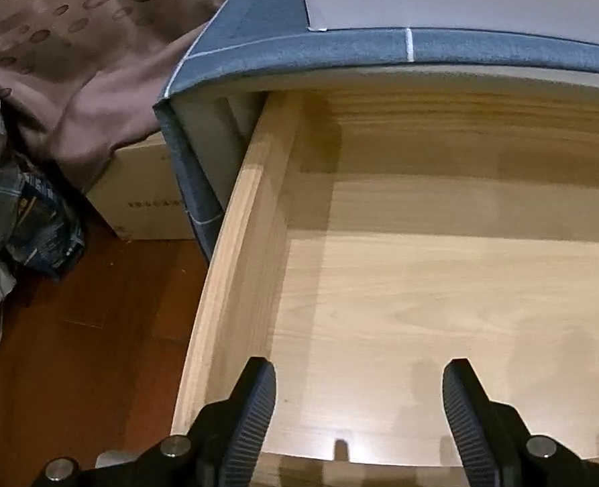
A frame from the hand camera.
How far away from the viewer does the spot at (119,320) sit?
Its depth is about 71.0 centimeters.

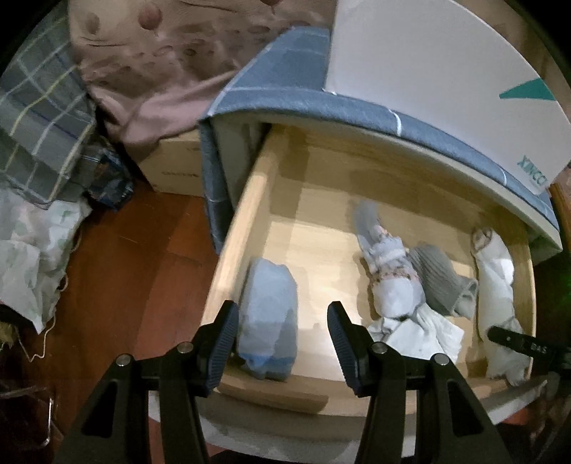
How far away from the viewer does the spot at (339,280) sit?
Its depth is about 23.3 centimeters.

